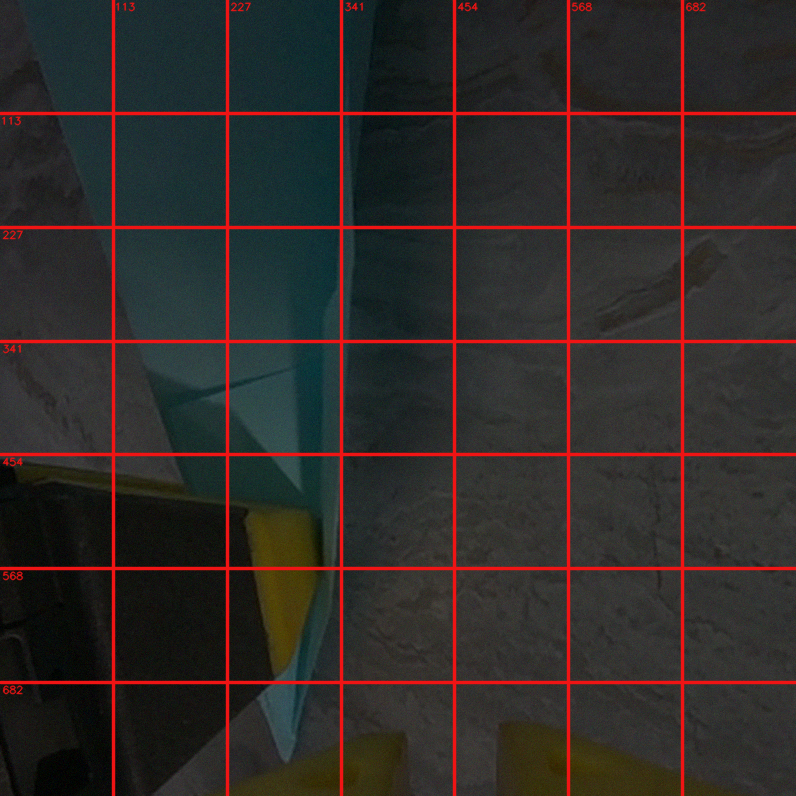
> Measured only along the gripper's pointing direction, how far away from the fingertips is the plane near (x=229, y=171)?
4.2 inches
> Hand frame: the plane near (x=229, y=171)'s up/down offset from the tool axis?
Up 2.0 inches
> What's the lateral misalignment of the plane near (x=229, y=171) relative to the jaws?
Left 1.7 inches
